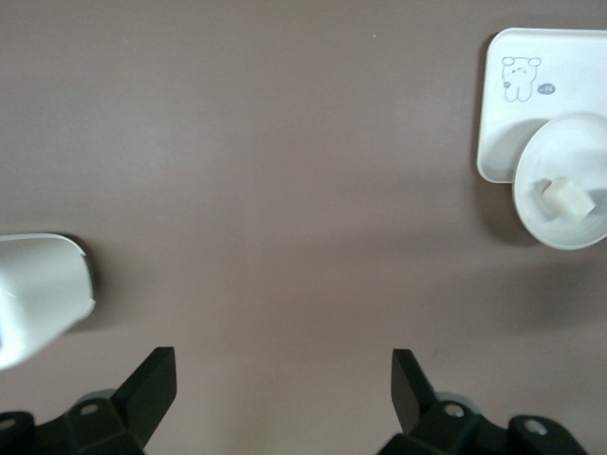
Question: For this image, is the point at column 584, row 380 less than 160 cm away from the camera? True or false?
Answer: True

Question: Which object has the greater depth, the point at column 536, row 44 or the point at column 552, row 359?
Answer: The point at column 552, row 359

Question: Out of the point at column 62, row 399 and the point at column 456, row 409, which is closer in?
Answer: The point at column 456, row 409

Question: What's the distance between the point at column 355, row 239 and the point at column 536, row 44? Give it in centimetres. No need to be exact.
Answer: ~39 cm

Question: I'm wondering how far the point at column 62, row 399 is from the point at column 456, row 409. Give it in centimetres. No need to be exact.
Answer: ~70 cm

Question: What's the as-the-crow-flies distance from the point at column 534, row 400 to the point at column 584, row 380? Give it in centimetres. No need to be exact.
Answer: ~10 cm

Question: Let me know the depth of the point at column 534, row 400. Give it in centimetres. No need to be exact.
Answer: ~66 cm

